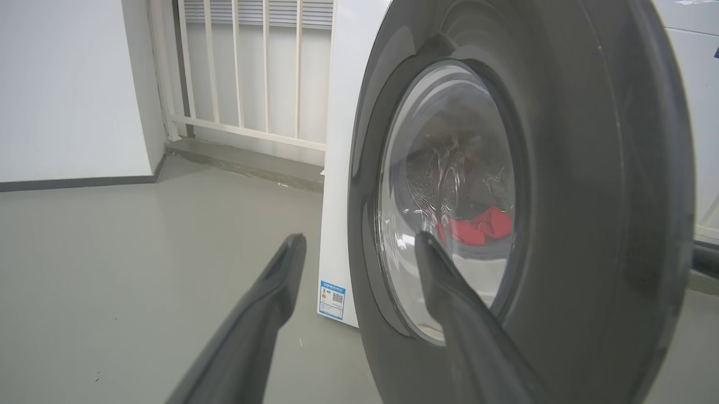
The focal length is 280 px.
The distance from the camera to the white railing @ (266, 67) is 49.4 inches.
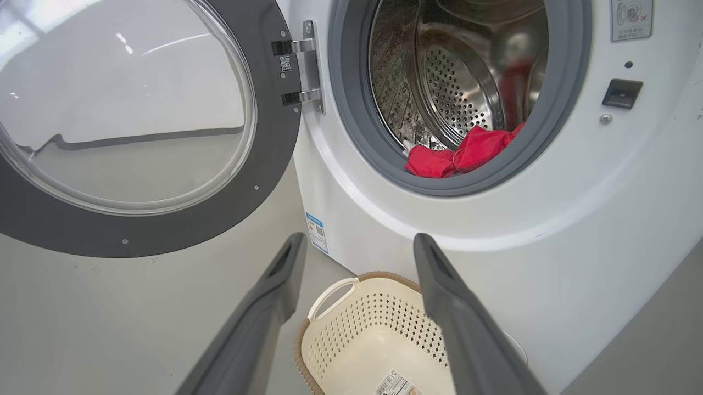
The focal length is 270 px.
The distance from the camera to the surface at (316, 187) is 23.6 inches.
